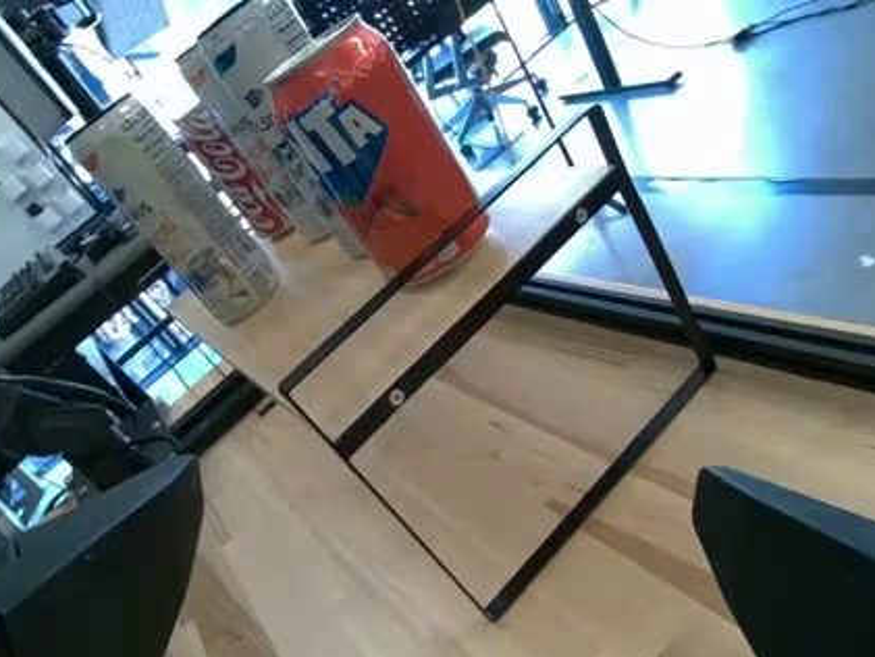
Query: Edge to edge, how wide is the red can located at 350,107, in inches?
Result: 2.3 in
